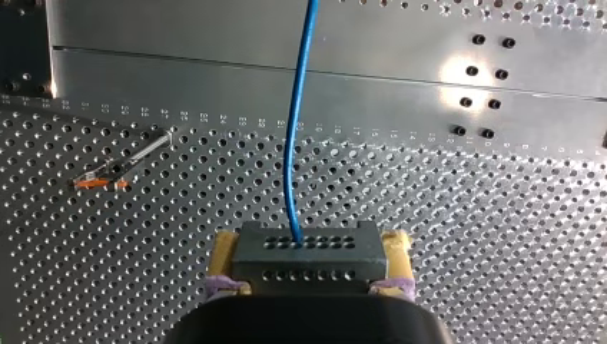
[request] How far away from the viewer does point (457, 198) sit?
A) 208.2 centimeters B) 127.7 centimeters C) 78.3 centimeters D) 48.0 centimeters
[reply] D
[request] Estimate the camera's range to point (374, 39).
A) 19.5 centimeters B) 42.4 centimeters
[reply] B
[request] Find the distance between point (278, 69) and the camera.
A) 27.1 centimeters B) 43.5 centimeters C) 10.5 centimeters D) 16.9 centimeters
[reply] B
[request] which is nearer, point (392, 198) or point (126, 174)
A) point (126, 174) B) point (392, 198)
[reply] A
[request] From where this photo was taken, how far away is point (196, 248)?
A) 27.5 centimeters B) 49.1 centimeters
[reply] B
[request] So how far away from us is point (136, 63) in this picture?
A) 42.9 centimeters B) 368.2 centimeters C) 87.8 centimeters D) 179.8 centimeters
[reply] A
